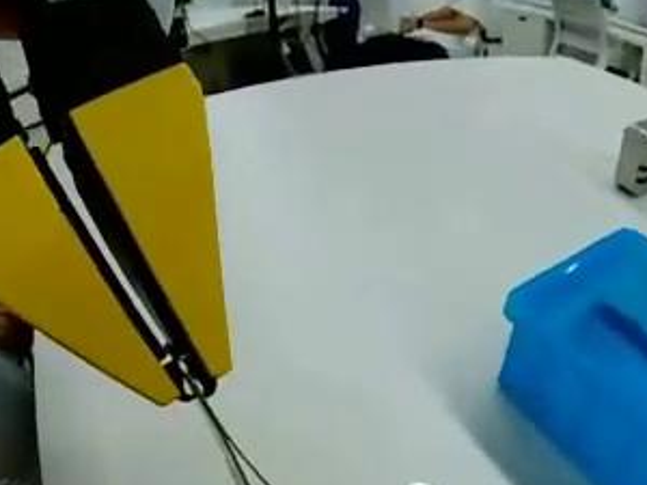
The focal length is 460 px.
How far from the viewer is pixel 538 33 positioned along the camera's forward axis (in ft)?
8.21

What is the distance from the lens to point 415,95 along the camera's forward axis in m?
0.61

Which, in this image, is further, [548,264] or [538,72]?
[538,72]

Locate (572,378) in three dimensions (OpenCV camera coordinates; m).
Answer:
(0.099, 0.050, 0.155)

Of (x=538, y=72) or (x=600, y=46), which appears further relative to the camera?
(x=600, y=46)

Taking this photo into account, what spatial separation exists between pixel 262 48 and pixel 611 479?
2391 millimetres

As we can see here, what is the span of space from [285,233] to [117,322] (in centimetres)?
26.8

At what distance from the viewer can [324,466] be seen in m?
0.18

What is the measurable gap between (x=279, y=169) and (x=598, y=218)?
0.944 ft

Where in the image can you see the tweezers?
[242,477]

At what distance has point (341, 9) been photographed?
7.005 ft

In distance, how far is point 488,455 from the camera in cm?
17.5

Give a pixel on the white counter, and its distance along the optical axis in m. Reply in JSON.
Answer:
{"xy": [466, 190], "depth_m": 0.372}

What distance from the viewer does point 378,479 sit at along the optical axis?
0.557 feet

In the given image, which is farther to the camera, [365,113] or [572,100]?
[572,100]

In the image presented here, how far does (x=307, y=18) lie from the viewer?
78.18 inches

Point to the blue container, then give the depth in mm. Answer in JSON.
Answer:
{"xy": [563, 373], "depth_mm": 159}

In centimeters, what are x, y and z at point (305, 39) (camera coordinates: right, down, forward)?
(-7.9, -100.3, 209.3)

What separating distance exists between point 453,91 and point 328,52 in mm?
1764

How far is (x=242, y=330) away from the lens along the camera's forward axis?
0.812 feet
